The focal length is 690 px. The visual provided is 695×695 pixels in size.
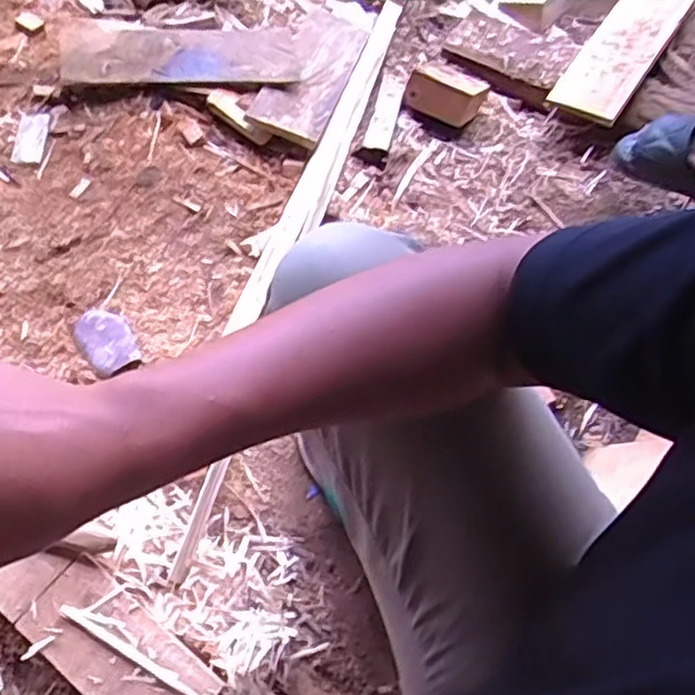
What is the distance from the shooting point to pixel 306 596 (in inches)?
31.32

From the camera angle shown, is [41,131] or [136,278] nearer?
[136,278]

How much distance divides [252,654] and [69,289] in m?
0.528

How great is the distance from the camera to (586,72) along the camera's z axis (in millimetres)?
1098

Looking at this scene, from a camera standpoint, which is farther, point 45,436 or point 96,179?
point 96,179

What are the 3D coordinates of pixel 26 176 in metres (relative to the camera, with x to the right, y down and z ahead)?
(-0.484, -0.257, 1.017)

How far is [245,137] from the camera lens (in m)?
1.050

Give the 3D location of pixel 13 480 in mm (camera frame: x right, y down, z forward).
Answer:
(-131, 52, 264)

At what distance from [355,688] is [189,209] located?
659mm

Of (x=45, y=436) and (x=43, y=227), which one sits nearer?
(x=45, y=436)

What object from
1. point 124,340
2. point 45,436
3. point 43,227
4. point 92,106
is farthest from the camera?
point 92,106

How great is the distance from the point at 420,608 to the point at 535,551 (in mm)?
97

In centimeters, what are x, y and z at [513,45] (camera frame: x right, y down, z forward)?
(27.7, -50.7, 118.5)

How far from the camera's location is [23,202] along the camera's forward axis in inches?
39.17

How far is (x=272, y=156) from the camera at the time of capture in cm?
105.3

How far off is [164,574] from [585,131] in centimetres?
90.9

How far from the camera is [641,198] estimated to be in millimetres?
1050

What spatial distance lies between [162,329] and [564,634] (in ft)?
2.257

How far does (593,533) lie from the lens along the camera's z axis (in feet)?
1.537

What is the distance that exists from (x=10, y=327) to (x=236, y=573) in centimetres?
44.9

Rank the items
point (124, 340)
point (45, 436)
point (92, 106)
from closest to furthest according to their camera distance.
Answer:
point (45, 436) < point (124, 340) < point (92, 106)

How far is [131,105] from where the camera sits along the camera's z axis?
3.488 ft

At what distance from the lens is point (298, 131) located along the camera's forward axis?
104.9 centimetres
